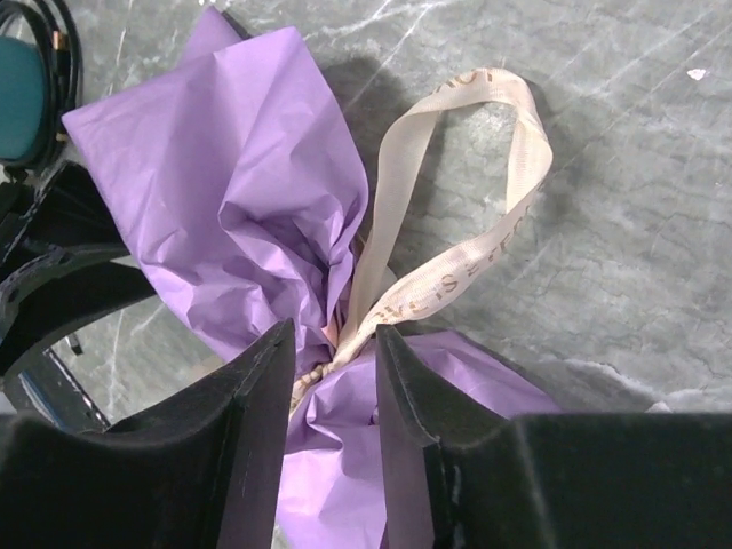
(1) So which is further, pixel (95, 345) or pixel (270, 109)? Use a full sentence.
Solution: Of pixel (95, 345) and pixel (270, 109), the one farther from the camera is pixel (95, 345).
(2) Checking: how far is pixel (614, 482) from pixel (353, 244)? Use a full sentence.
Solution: The distance of pixel (614, 482) from pixel (353, 244) is about 19.9cm.
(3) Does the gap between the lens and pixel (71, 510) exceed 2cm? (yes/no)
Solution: yes
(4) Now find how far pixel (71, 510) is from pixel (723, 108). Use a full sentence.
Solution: The Euclidean distance from pixel (723, 108) to pixel (71, 510) measures 22.7cm.
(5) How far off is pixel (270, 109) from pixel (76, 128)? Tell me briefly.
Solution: Straight-line distance, pixel (76, 128) to pixel (270, 109): 12.0cm.
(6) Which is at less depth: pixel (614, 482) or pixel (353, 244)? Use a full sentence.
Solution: Comparing pixel (614, 482) and pixel (353, 244), the smaller distance from the camera belongs to pixel (614, 482).
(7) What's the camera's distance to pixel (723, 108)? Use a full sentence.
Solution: From where the picture was taken, pixel (723, 108) is about 18.4cm away.
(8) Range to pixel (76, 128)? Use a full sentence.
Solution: Measured from the camera, pixel (76, 128) is 26.0cm away.
